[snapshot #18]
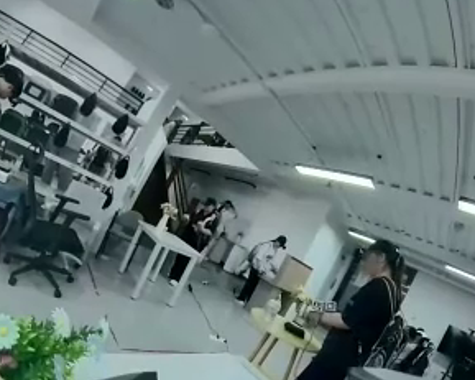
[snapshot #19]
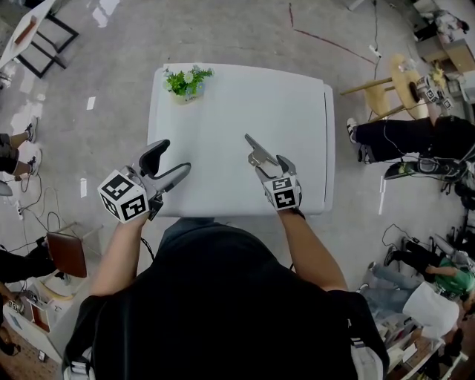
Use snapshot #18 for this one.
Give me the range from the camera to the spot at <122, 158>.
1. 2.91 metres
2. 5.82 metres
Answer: 1
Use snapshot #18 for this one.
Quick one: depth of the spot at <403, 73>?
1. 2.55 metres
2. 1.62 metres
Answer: 2
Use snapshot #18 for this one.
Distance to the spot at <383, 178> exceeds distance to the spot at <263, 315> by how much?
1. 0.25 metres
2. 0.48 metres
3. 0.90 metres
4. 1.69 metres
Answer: 4
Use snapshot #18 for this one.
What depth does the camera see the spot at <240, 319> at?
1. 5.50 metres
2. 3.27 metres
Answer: 2
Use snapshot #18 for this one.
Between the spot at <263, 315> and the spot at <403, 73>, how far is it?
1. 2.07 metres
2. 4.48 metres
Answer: 1
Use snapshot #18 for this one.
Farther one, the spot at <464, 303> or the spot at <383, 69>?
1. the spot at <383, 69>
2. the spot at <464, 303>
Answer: 2
